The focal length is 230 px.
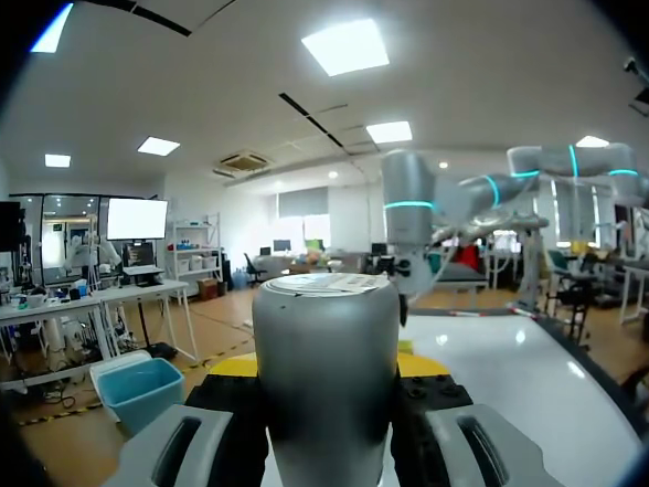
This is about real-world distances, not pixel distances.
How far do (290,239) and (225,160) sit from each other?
97.90 inches

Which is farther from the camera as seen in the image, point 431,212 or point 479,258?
point 479,258

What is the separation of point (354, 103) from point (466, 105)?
1385 millimetres

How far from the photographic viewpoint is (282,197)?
572.8 cm

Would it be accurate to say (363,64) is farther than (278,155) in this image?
No

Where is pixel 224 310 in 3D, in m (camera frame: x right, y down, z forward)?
(-1.581, 1.042, 3.340)

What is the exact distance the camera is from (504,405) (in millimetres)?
214

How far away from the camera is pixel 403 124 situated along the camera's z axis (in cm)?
278.5

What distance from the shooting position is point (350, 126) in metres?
3.018

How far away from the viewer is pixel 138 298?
119.3 centimetres

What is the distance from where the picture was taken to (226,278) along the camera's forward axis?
192.26 inches

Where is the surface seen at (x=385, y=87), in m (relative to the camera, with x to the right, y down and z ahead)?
(0.632, -1.678, 2.040)

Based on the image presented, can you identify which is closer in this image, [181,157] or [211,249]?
[181,157]

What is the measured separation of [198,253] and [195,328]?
2.375 m

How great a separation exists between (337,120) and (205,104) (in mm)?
1702

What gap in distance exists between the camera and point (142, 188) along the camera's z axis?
405.9 centimetres

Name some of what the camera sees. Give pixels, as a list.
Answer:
- grey cylinder (326, 391)

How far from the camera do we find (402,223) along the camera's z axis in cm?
41.7
